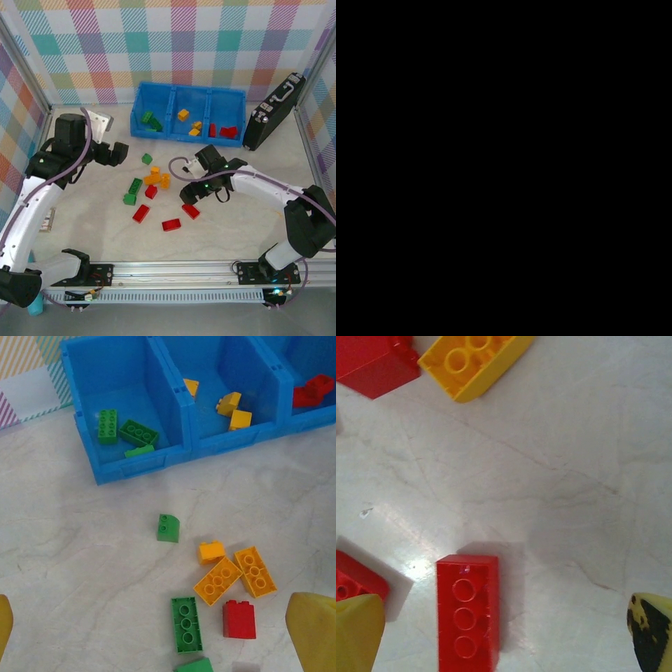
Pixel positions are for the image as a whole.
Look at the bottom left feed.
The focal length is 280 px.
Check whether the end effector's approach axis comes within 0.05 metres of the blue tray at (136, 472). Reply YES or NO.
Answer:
NO
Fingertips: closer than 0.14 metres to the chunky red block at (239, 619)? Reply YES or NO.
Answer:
NO
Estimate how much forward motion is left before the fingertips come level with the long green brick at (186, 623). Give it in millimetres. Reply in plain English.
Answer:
To be level with the long green brick at (186, 623), the gripper must still advance 174 millimetres.
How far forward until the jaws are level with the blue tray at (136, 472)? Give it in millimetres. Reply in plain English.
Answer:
Only counting the approach direction, the blue tray at (136, 472) is forward of the fingertip plane by 341 millimetres.
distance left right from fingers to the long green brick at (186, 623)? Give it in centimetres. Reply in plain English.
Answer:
Measured left/right from the fingertips, the long green brick at (186, 623) sits 5.0 centimetres to the right.
